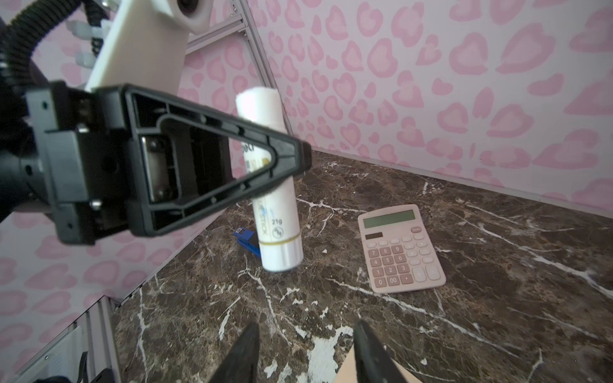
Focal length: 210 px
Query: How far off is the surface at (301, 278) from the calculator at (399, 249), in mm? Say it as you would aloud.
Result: One hundred ninety-eight millimetres.
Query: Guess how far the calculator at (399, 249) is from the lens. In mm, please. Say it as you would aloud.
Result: Three hundred ninety-four millimetres.
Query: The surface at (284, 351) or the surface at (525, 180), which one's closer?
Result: The surface at (284, 351).
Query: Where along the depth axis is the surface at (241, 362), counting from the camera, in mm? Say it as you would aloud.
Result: Sixty-eight millimetres.
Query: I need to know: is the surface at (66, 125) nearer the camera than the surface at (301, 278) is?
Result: Yes.
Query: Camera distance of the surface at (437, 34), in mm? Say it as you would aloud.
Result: Three hundred eighty-four millimetres.
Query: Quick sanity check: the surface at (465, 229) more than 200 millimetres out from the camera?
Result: Yes.
